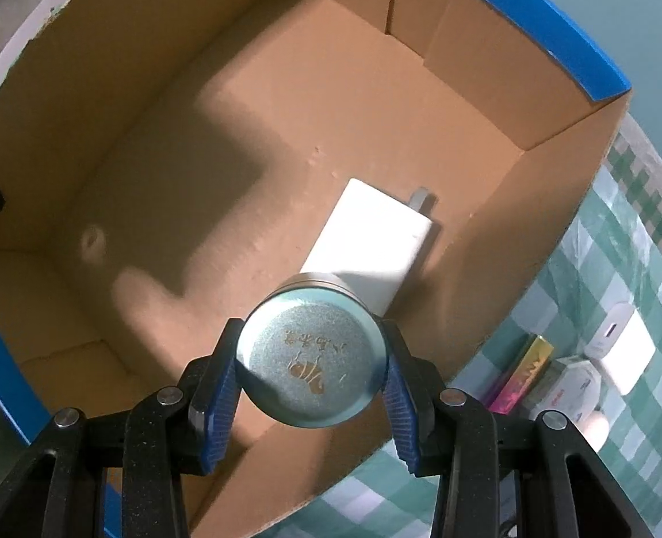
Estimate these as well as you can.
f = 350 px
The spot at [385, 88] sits 20.6 cm from the camera.
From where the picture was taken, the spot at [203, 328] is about 21.2 cm away.
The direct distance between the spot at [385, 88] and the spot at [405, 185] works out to 6.6 cm.
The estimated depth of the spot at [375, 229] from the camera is 17.9 cm.
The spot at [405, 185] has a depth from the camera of 20.7 cm.
